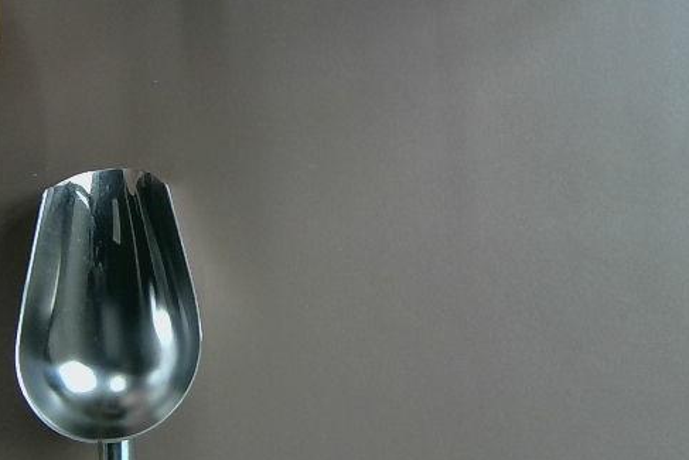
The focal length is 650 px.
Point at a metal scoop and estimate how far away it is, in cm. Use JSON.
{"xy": [108, 343], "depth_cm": 35.7}
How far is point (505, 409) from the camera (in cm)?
39.2
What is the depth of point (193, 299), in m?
0.36
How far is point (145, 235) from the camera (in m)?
0.37
